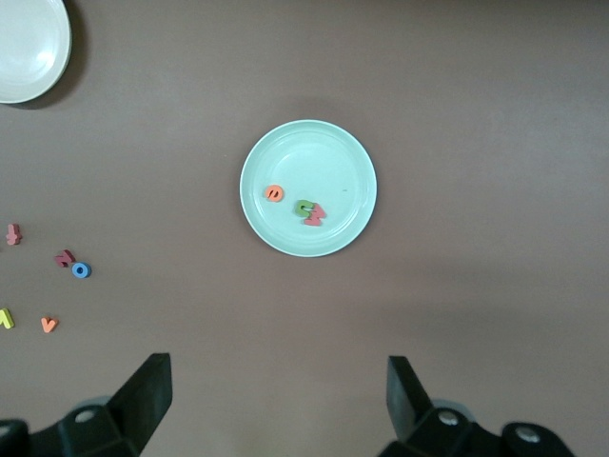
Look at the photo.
[request] To line the tool tip up with the blue plate located at 320,166, do you move up or down in the image? Reply in plain English.
[reply] Nudge it up.
[request] How far must the arm move sideways so the gripper is aligned with the blue plate located at 320,166 (centimetres)? Reply in plain English.
[reply] Around 3.4 centimetres right.
[request] Quick one: depth of the blue plate located at 320,166 (centimetres)? Reply in plain English.
[reply] Close to 54.8 centimetres.
